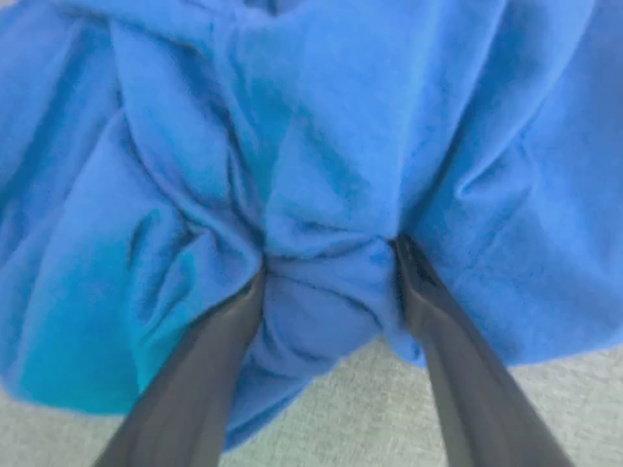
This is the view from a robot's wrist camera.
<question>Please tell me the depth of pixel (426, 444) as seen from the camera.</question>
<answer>4.0 in.</answer>
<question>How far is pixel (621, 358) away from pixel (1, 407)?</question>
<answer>8.1 in.</answer>
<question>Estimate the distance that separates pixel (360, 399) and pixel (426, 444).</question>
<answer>1.0 in.</answer>
